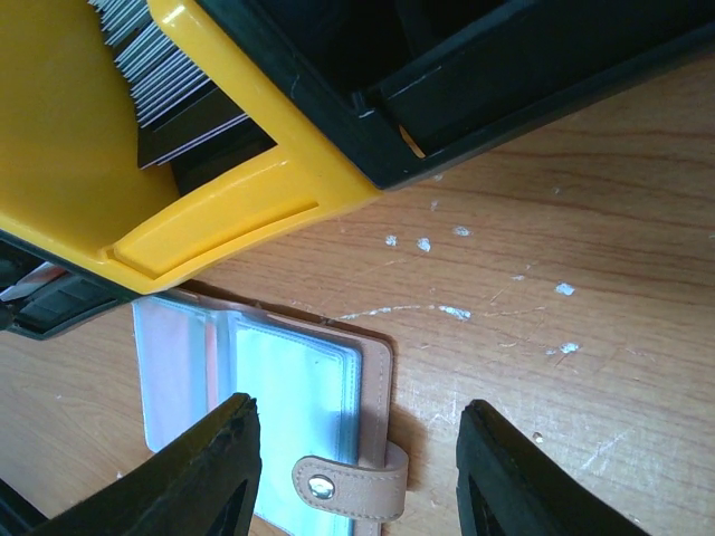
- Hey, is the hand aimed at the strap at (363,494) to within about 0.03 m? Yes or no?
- No.
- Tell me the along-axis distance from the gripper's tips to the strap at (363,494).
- Around 28 mm.
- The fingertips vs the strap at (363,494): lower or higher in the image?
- Higher.
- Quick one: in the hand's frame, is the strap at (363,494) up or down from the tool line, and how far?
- Down 69 mm.
